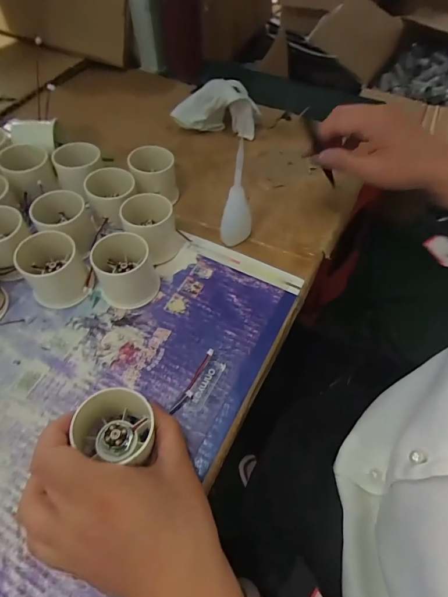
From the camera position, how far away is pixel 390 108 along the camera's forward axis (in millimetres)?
1038

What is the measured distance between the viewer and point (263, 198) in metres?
0.417

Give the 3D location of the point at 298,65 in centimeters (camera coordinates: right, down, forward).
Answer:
(21.5, -67.4, 98.4)

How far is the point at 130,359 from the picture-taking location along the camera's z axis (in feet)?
0.968

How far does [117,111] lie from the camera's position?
50.8 centimetres

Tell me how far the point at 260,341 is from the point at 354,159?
0.192 meters

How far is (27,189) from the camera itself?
0.368m

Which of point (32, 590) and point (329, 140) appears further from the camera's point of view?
point (329, 140)

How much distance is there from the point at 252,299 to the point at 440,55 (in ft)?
5.332

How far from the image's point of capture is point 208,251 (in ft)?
1.207

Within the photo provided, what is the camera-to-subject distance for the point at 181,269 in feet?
1.165

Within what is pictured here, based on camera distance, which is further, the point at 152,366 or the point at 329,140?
the point at 329,140

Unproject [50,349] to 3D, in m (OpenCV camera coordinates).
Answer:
(-0.152, 0.045, 0.298)

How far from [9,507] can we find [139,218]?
0.865 feet

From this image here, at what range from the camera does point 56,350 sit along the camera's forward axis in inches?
11.74

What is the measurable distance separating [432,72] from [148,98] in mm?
1362

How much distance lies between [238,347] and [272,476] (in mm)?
134

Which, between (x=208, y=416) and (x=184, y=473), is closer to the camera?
(x=184, y=473)

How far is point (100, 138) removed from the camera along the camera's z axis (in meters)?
0.467

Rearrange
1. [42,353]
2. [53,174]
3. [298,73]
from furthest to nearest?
[298,73] → [53,174] → [42,353]

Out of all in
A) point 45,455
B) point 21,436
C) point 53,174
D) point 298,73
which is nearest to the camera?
point 45,455

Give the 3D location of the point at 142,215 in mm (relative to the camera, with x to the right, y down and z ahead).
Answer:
(-85, -86, 354)

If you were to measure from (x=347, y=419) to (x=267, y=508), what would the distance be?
0.113m
